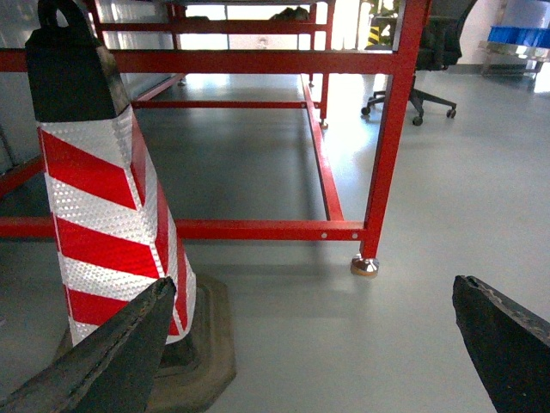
Query: Give me the direct distance from point (348,264) to point (476,316).
[A] 95.1 centimetres
[B] 201.8 centimetres
Result: [A] 95.1 centimetres
Query: In the actual world, point (315,303) is how far from point (237,291)?
[A] 4.8 centimetres
[B] 10.0 centimetres
[C] 21.0 centimetres
Result: [C] 21.0 centimetres
Query: Work out how far point (325,270) is from the camera's viewpoint.
[A] 99.7 centimetres
[B] 58.3 centimetres
Result: [A] 99.7 centimetres
